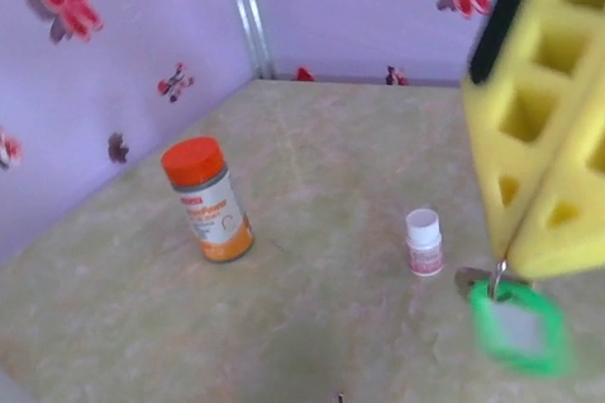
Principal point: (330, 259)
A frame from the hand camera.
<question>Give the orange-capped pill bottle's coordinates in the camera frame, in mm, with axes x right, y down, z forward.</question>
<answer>-111, -74, 414</answer>
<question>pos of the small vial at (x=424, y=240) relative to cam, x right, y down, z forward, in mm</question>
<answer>74, -15, 390</answer>
